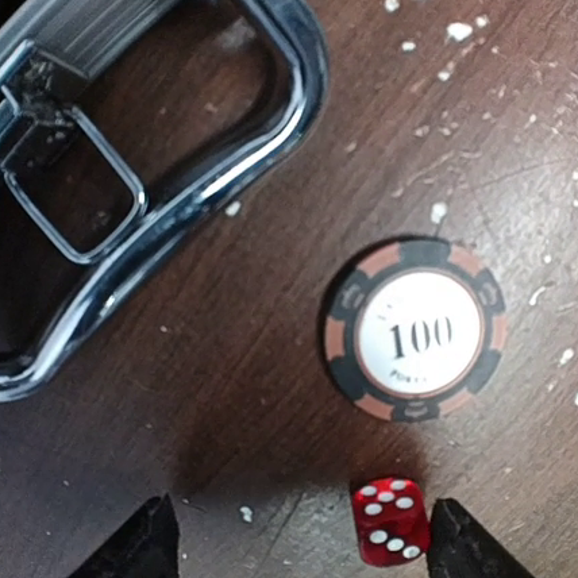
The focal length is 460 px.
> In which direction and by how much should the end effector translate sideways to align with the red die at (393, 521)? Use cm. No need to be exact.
2 to the right
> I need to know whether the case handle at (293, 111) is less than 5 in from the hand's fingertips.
yes
